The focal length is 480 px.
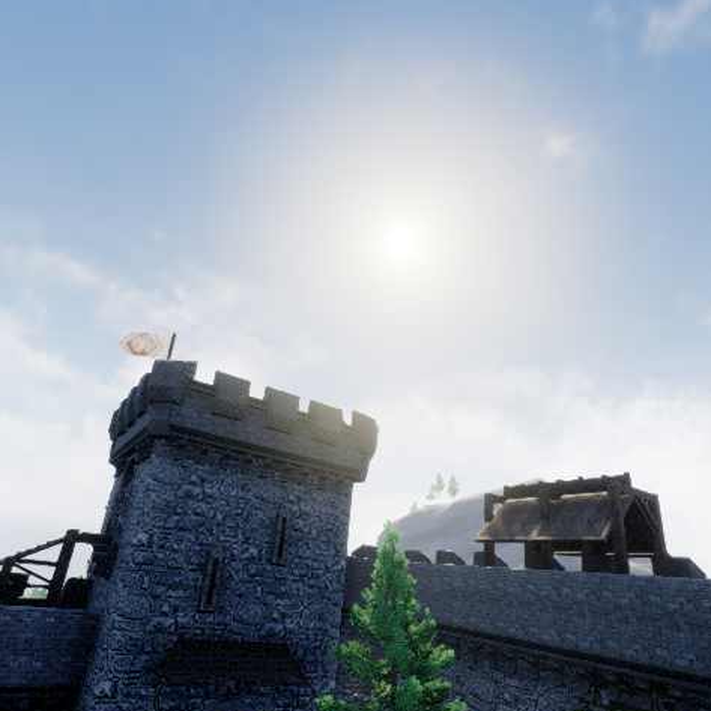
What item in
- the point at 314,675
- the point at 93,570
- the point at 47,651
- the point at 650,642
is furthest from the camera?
the point at 93,570

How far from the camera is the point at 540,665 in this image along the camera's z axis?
58.8ft

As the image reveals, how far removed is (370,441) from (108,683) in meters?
14.5

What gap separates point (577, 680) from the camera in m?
16.7

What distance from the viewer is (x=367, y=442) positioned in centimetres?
2448

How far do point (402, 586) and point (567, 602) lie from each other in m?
7.25

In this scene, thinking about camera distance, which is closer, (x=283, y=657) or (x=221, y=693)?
(x=221, y=693)

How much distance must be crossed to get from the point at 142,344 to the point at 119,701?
16883 millimetres

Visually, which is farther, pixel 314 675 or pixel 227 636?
pixel 314 675

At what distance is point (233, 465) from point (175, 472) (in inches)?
101

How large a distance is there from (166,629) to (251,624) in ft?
11.4

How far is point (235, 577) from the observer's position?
19473 millimetres

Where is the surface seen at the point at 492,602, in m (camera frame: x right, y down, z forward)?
(5.66, 10.48, 19.88)

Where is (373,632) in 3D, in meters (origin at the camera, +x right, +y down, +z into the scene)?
(0.51, 8.45, 14.13)

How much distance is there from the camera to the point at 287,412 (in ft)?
72.9

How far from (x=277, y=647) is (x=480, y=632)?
850cm

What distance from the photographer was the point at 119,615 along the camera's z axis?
55.2 feet

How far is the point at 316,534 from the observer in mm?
22191

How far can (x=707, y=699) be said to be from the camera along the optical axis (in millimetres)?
13816

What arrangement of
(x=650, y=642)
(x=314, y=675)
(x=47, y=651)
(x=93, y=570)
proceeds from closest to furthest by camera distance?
(x=650, y=642) < (x=47, y=651) < (x=314, y=675) < (x=93, y=570)

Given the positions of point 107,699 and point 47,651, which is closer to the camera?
point 107,699

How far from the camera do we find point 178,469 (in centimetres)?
1954

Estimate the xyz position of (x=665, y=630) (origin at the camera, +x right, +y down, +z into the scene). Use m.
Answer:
(9.43, 8.56, 14.77)
